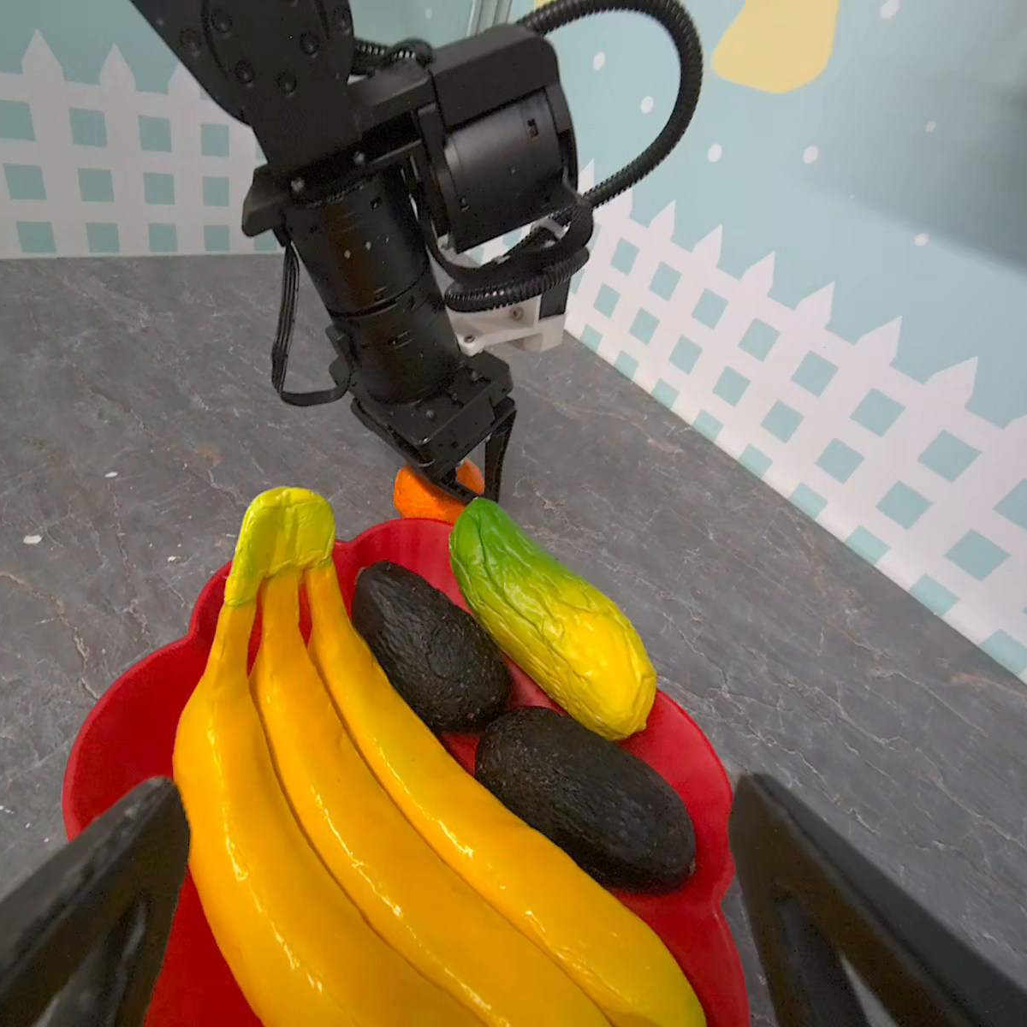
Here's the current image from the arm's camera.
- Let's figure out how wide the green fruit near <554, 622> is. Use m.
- 0.048 m or so.
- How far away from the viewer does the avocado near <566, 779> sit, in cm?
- Roughly 23.8 cm from the viewpoint.
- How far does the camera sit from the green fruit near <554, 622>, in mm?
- Somewhere near 261 mm.
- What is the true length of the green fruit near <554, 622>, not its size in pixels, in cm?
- It's 12.0 cm long.
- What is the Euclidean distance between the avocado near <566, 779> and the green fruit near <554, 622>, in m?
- Roughly 0.060 m.
